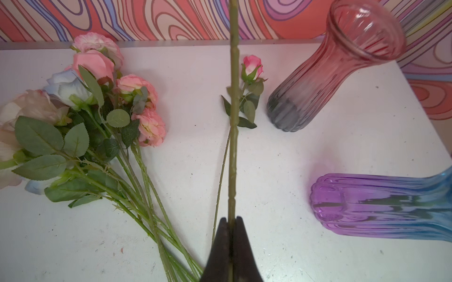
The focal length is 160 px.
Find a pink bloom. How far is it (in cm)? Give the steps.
Position in the image: (151, 127)
Endpoints: (144, 109), (156, 146)
Apparent size = √((156 - 144)² + (146 - 109)²) = 39 px
Actual size ≈ 6.9 cm
Distance = focal length · actual size / apparent size = 160 · 6.9 / 39 = 28.3 cm
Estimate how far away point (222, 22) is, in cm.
41.7
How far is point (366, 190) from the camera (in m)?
0.23
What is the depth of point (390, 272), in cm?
31.2
